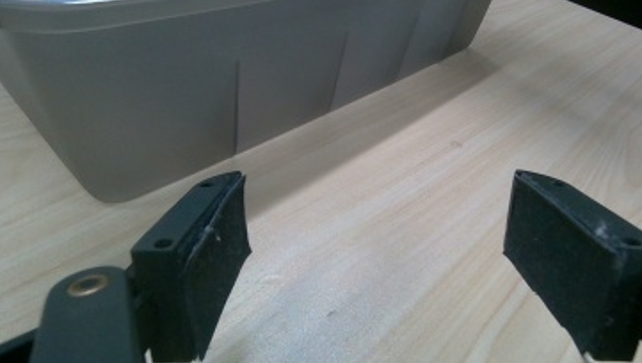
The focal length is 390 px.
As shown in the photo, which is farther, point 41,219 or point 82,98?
point 41,219

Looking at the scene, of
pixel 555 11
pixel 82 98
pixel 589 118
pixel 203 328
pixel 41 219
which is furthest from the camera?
pixel 555 11

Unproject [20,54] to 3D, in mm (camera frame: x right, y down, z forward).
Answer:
(-74, -31, 97)

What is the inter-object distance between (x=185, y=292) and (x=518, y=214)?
2.99 inches

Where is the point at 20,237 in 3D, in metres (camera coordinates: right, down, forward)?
(-0.100, 0.019, 0.134)

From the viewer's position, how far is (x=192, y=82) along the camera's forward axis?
0.131 m

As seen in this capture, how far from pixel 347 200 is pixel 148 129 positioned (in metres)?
0.082

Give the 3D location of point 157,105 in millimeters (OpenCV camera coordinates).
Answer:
(-53, -25, 128)

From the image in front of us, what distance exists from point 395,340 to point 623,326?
0.073 metres

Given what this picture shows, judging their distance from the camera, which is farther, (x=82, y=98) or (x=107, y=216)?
(x=107, y=216)

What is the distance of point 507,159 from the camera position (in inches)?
8.04

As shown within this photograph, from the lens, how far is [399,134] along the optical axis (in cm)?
20.6

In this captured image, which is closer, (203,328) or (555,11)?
(203,328)

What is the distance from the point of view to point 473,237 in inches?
6.37

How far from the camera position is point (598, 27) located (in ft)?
1.301

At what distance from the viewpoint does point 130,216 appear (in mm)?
145

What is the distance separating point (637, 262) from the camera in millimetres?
61

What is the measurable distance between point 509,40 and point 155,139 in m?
0.314

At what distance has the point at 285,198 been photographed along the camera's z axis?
6.39 inches

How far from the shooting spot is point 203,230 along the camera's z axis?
0.074m

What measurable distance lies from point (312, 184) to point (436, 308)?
2.82 inches

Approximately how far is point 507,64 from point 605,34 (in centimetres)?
18.8

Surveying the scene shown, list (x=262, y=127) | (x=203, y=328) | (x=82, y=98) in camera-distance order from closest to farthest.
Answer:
(x=203, y=328), (x=82, y=98), (x=262, y=127)
